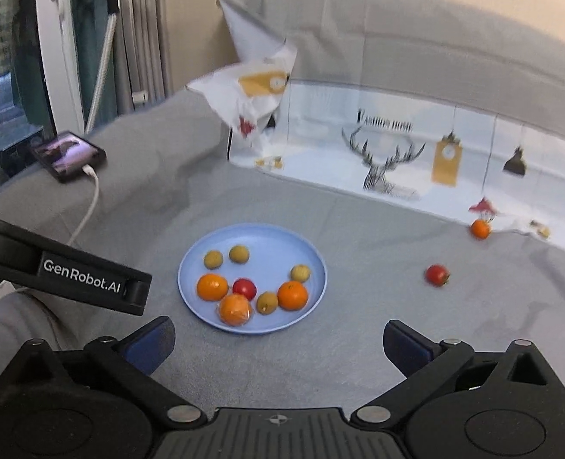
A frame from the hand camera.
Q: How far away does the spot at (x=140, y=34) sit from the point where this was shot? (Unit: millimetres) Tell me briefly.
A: 788 mm, roughly.
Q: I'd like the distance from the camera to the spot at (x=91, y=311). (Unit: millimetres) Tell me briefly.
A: The depth is 344 mm.
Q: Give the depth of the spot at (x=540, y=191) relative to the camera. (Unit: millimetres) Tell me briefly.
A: The camera is 541 mm from the spot at (x=540, y=191).
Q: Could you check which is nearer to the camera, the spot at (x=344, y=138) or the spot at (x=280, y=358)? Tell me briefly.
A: The spot at (x=280, y=358) is closer.
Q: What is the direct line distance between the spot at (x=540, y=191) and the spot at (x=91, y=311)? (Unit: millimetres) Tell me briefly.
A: 855 mm or so.
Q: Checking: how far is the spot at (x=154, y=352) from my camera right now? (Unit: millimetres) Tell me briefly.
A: Around 103 mm.
